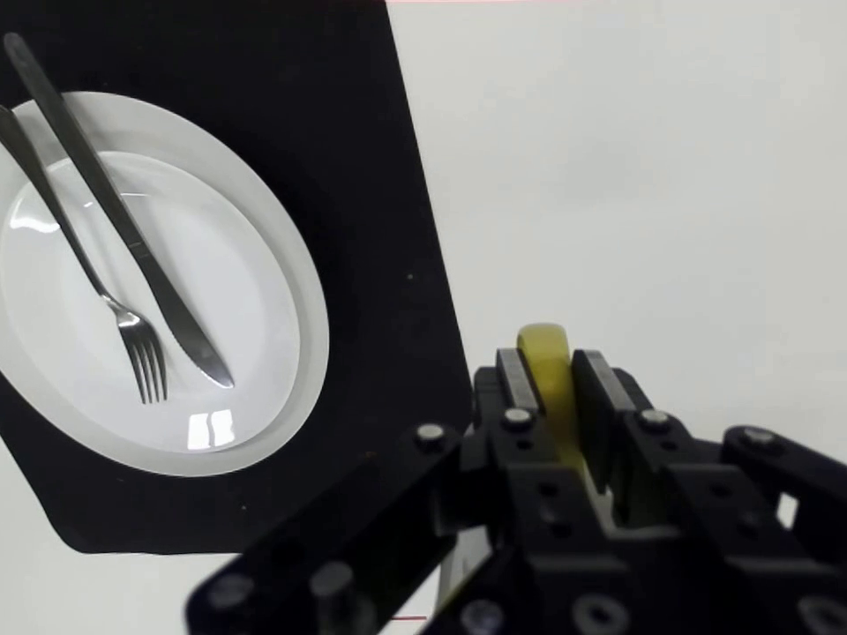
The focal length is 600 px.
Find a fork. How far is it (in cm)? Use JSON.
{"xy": [137, 332], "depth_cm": 37.2}
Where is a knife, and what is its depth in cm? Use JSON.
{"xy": [191, 338], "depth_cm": 36.5}
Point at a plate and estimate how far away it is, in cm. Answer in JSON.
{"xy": [207, 212], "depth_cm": 33.1}
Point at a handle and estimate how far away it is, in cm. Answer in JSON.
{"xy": [0, 120], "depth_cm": 31.2}
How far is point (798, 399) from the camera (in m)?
0.332
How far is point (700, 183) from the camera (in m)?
0.294
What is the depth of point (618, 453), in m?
0.130
